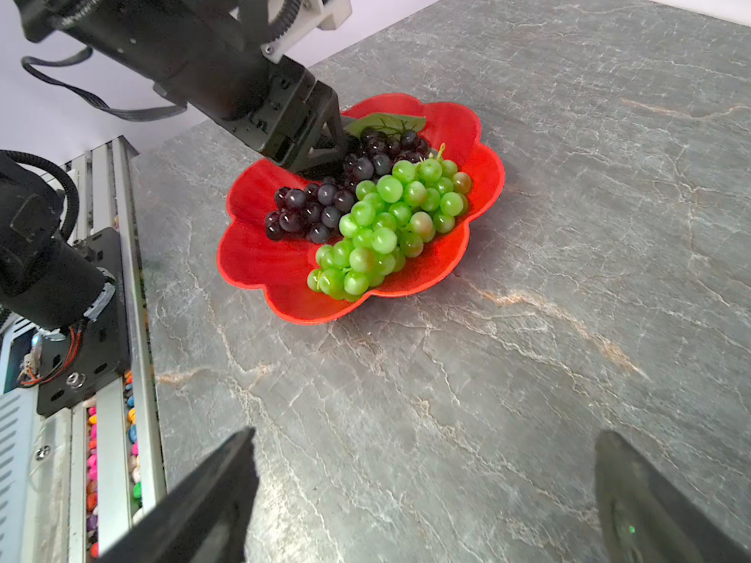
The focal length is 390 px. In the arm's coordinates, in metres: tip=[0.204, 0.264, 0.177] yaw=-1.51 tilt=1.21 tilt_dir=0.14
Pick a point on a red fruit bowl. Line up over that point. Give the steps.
Red fruit bowl: pixel (259, 263)
Where the gripper would land: (480, 540)
Offset right in the picture ≈ -0.164 m
Offset up in the picture ≈ 0.178 m
Picture right, in the arm's axes = (cos(yaw), sin(yaw)) = (cos(-1.51), sin(-1.51)) = (0.061, -0.998)
Picture up, in the arm's axes = (-sin(yaw), cos(yaw)) = (0.998, 0.061)
Move = offset right * picture right + offset up * picture up = -0.164 * (0.061, -0.998) + 0.178 * (0.998, 0.061) = (0.168, 0.175) m
Goal = tip + move = (0.204, 0.264) + (0.168, 0.175) = (0.372, 0.439) m
Distance to move = sqrt(0.168^2 + 0.175^2) = 0.243 m
Lined up before the move (within 0.02 m)? 0.243 >= 0.02, so no
